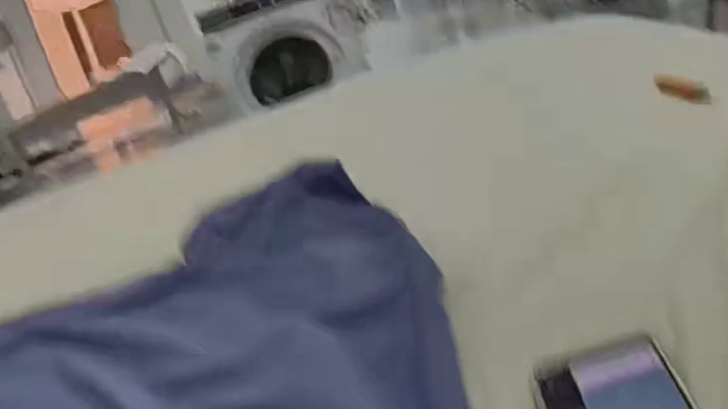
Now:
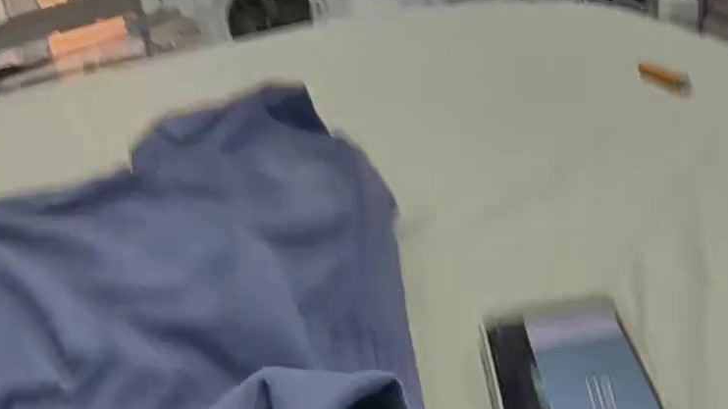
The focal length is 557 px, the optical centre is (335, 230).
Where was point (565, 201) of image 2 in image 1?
[597, 238]
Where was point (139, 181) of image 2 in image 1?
[195, 276]
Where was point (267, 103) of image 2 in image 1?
[303, 181]
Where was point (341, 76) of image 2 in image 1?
[372, 144]
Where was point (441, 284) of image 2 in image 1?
[490, 340]
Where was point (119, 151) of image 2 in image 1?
[170, 246]
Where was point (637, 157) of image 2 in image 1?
[661, 180]
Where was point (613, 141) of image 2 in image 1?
[637, 167]
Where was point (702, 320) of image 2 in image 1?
out of view
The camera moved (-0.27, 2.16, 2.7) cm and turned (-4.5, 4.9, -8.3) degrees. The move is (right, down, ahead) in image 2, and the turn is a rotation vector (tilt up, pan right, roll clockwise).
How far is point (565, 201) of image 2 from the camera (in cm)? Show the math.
Same point in image 1: (597, 238)
Lens distortion: too large to triangulate
Depth by eye ≈ 37.3 cm
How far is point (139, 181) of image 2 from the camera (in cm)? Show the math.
Same point in image 1: (195, 276)
Lens distortion: too large to triangulate
Depth by eye ≈ 47.6 cm
